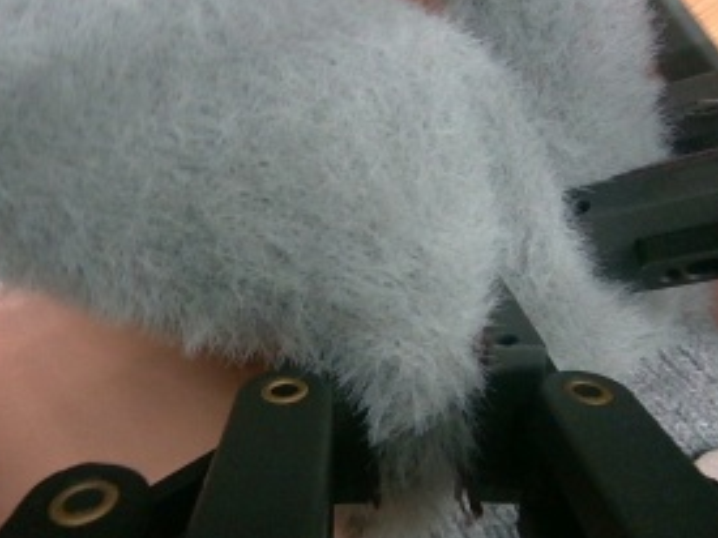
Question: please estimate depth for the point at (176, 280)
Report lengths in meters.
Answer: approx. 0.079 m

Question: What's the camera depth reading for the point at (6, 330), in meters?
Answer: approx. 0.149 m

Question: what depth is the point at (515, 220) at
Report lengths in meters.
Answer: approx. 0.092 m

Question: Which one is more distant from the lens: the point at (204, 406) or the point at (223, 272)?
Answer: the point at (204, 406)

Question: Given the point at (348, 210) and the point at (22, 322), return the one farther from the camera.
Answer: the point at (22, 322)

